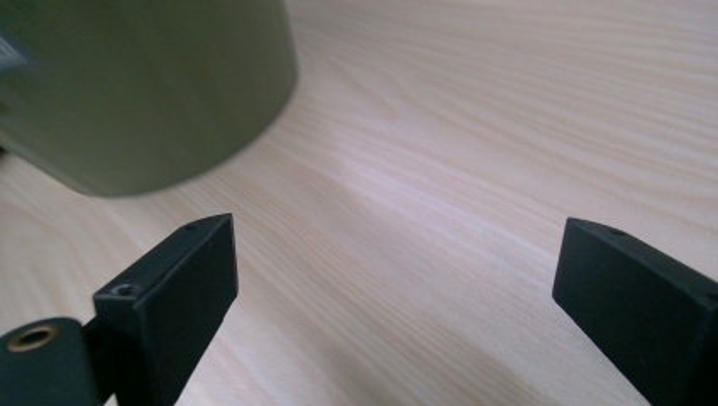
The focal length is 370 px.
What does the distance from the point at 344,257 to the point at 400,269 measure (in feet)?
0.079

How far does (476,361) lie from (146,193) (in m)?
0.176

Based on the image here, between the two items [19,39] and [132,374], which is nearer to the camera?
[132,374]

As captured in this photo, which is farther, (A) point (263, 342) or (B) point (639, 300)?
(A) point (263, 342)

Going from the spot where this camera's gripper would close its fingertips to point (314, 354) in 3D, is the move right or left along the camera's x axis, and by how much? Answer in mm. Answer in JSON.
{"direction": "left", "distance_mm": 25}

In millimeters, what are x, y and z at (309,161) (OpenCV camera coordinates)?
(-25, -21, 188)

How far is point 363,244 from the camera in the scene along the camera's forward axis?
0.157 m

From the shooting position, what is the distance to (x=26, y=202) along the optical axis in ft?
0.658

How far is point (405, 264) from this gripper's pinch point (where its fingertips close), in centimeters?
4.2

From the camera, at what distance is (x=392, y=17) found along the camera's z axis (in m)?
0.253

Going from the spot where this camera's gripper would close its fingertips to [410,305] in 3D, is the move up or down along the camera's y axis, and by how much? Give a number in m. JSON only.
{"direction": "down", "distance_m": 0.032}

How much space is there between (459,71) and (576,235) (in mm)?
153

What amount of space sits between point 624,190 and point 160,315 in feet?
0.565

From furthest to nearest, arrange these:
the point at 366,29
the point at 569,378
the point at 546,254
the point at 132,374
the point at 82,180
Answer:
the point at 366,29, the point at 82,180, the point at 546,254, the point at 569,378, the point at 132,374

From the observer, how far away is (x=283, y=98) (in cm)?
21.1

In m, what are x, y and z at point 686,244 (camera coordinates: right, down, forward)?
(0.122, 0.016, 0.136)

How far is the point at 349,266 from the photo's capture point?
0.498 feet

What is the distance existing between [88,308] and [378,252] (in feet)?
0.419

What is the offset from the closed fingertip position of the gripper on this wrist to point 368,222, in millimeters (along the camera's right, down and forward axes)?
(-5, 2, 50)

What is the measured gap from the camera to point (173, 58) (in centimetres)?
14.8

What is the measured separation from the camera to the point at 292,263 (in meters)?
0.157

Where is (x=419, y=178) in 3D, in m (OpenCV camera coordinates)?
(0.028, -0.011, 0.172)

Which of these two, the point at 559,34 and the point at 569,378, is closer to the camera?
the point at 569,378

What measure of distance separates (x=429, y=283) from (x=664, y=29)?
0.201m

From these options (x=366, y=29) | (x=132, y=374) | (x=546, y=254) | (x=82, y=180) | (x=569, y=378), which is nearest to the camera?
(x=132, y=374)

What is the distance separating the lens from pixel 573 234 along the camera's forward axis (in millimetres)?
82

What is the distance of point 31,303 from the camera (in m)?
0.164
